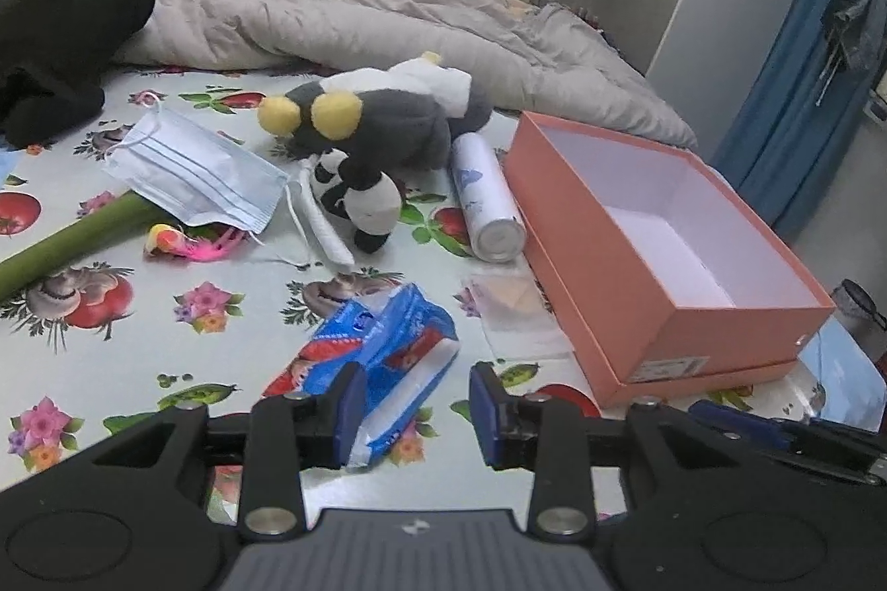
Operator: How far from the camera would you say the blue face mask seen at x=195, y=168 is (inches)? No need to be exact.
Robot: approximately 17 in
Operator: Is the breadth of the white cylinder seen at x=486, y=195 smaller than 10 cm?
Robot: yes
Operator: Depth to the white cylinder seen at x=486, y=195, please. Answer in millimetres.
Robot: approximately 531 mm
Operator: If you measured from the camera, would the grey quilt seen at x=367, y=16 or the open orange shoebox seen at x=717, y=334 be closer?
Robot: the open orange shoebox
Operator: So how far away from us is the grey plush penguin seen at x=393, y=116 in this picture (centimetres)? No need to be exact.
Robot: approximately 50 cm
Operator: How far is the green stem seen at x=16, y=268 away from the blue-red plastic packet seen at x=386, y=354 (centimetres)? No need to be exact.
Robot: approximately 32 cm
